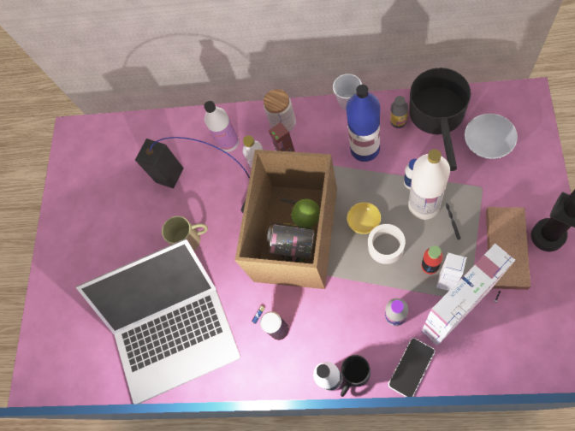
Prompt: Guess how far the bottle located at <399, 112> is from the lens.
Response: 1.56 meters

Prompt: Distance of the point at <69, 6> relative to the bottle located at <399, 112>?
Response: 0.96 meters

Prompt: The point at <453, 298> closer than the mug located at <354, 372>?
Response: yes

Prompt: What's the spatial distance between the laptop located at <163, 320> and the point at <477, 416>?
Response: 1.22 meters

